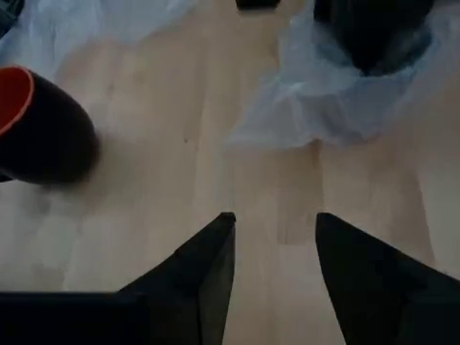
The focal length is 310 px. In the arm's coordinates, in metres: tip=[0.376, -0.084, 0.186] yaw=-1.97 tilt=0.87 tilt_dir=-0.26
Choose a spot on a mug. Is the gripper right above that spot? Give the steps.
Mug: pixel (16, 123)
Spot straight below the gripper: (293, 298)
Offset right in the picture ≈ -0.225 m
Offset up in the picture ≈ 0.134 m
Picture right, in the arm's axes = (cos(yaw), sin(yaw)) = (cos(-1.97), sin(-1.97)) = (-0.389, -0.921)
Picture up, in the arm's axes = (-sin(yaw), cos(yaw)) = (0.921, -0.389)
Move = offset right × picture right + offset up × picture up = -0.225 × (-0.389, -0.921) + 0.134 × (0.921, -0.389) = (0.211, 0.155) m
Target = tip + move = (0.376, -0.084) + (0.211, 0.155) = (0.587, 0.071) m
Distance to move = √(0.211² + 0.155²) = 0.262 m
Lined up (within 0.02 m)? 0.262 ≥ 0.02, so no
